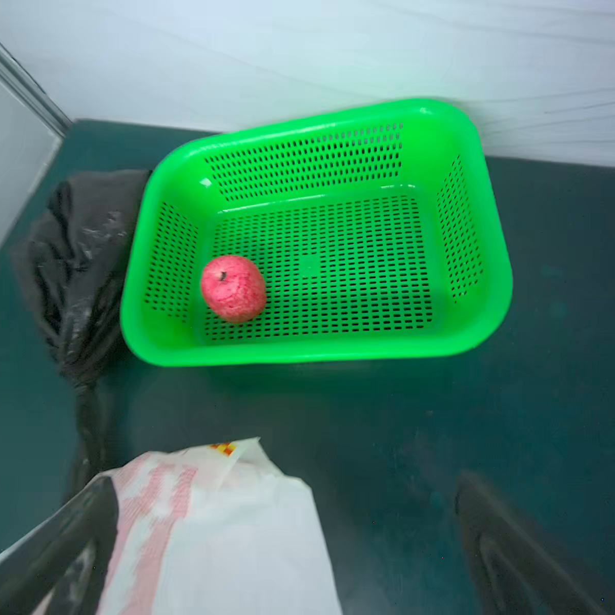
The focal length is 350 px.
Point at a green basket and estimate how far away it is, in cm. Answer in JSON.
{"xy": [352, 199], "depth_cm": 46.6}
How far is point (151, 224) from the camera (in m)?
0.406
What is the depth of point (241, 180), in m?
0.469
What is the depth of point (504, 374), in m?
0.356
